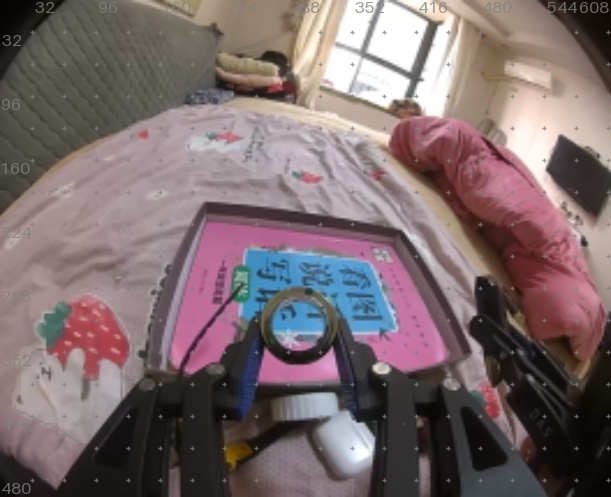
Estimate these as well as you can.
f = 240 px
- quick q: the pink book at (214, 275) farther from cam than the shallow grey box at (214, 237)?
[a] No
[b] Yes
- a
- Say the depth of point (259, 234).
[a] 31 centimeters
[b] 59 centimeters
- a
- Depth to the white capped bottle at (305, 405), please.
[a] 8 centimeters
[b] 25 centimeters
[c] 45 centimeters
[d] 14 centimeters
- d
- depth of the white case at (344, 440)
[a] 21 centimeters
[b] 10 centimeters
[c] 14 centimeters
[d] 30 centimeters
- c
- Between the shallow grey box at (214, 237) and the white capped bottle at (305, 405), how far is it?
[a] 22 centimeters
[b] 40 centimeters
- a
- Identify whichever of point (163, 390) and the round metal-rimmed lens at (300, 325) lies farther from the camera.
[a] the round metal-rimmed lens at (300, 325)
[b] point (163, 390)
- a
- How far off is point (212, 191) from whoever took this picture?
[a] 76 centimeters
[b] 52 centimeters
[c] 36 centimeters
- c
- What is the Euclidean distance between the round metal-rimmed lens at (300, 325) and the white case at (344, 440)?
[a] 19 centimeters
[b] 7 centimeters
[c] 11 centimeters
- c
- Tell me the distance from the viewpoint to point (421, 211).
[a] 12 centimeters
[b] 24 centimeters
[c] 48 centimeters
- c
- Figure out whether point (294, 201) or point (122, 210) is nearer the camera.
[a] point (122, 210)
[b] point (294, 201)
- a
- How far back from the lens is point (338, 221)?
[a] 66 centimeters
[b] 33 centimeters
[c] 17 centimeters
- b
